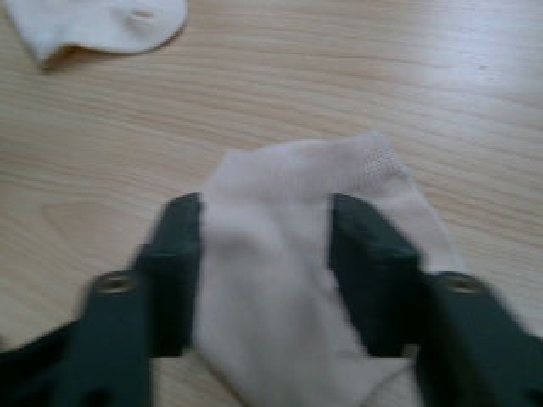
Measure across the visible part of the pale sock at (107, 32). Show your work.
Actual size ≈ 9.7 cm
Edges: (19, 32), (177, 32)
Size in pixels = 177 - 19 = 158 px
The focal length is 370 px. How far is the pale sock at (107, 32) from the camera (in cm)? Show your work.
Depth = focal length · actual size / size in pixels = 370 · 9.7 / 158 = 22.7 cm
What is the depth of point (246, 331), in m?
0.12
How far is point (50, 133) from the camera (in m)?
0.18
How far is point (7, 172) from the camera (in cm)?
17.3
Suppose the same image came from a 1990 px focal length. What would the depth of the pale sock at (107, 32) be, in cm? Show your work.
Depth = focal length · actual size / size in pixels = 1990 · 9.7 / 158 = 122.2 cm
